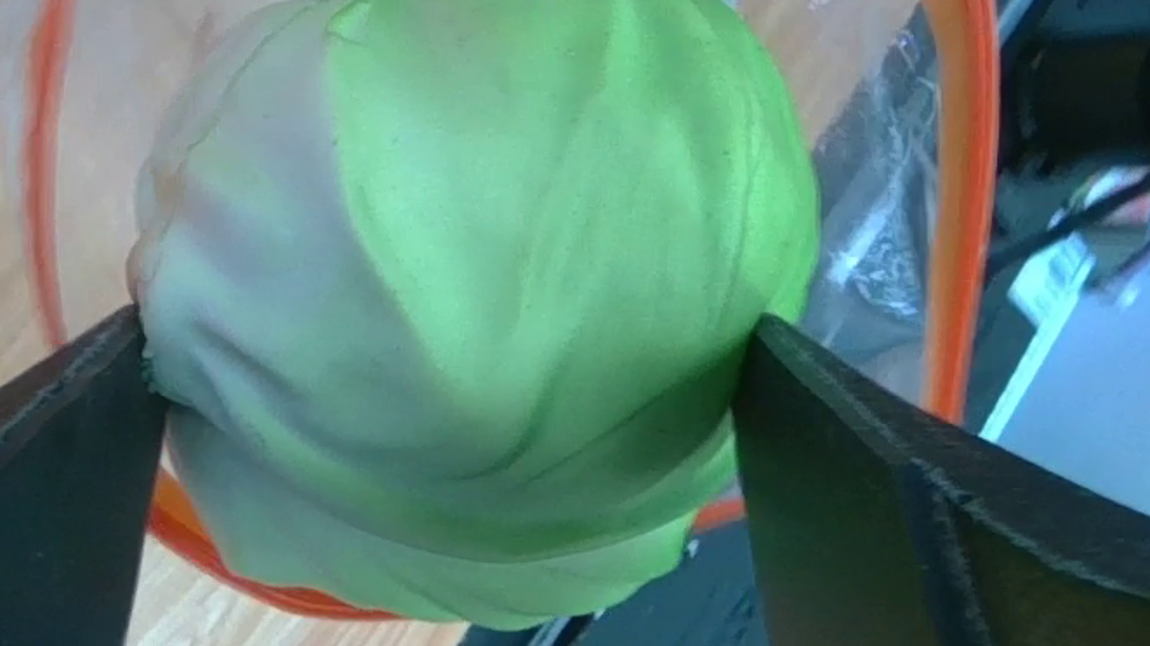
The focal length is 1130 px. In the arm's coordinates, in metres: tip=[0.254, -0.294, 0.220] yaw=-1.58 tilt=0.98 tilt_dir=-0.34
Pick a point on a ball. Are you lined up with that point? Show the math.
Ball: at (480, 256)
Going straight down, the gripper lands at: (453, 341)
Error right in the picture ≈ -0.011 m (measured in the arm's xy plane; from this camera angle, the point appears right of the landing spot)
Error up in the picture ≈ 0.012 m
Picture right, in the arm's axes = (cos(yaw), sin(yaw)) = (cos(-1.58), sin(-1.58)) = (-0.009, -1.000)
Picture up, in the arm's axes = (-sin(yaw), cos(yaw)) = (1.000, -0.009)
Move = error right × picture right + error up × picture up = -0.011 × (-0.009, -1.000) + 0.012 × (1.000, -0.009) = (0.012, 0.011) m
Target = tip + move = (0.254, -0.294) + (0.012, 0.011) = (0.266, -0.283) m
Distance to move = √(0.012² + 0.011²) = 0.016 m
Lined up (within 0.02 m)? 0.016 < 0.02, so yes
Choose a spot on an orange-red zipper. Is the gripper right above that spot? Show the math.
Orange-red zipper: at (44, 33)
Going straight down, the gripper lands at: (453, 341)
Error right in the picture ≈ -0.033 m
Error up in the picture ≈ 0.071 m
Picture right, in the arm's axes = (cos(yaw), sin(yaw)) = (cos(-1.58), sin(-1.58)) = (-0.009, -1.000)
Picture up, in the arm's axes = (-sin(yaw), cos(yaw)) = (1.000, -0.009)
Move = error right × picture right + error up × picture up = -0.033 × (-0.009, -1.000) + 0.071 × (1.000, -0.009) = (0.071, 0.032) m
Target = tip + move = (0.254, -0.294) + (0.071, 0.032) = (0.325, -0.262) m
Distance to move = √(0.071² + 0.032²) = 0.078 m
Lined up (within 0.02 m)? 0.078 ≥ 0.02, so no
